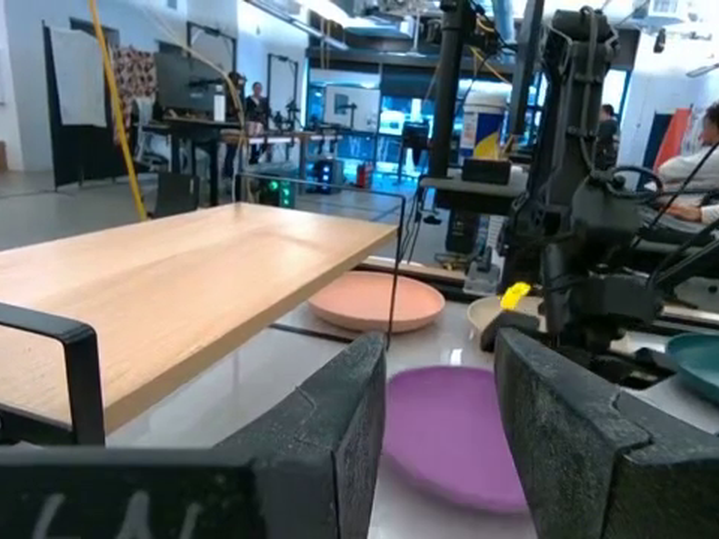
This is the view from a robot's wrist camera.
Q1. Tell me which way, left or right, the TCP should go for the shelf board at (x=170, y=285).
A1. left

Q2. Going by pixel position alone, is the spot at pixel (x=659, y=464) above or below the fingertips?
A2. below

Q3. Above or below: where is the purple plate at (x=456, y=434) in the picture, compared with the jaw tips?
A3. below

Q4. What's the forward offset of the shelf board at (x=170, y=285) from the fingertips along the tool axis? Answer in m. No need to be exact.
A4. approximately 0.18 m

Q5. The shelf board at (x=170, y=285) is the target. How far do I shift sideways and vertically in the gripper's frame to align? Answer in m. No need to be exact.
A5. left: 0.15 m and down: 0.05 m

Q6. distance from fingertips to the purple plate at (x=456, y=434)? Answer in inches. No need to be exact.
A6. approximately 13 in

